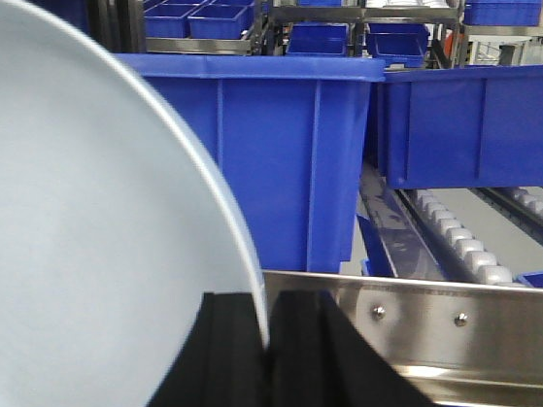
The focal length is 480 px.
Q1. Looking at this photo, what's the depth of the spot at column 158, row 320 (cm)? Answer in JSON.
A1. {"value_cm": 14.1}

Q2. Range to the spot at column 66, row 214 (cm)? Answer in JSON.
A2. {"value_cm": 14.1}

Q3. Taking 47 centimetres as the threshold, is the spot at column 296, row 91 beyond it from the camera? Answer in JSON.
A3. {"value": false}

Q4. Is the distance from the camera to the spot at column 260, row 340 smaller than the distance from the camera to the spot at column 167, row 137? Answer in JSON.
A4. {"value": true}

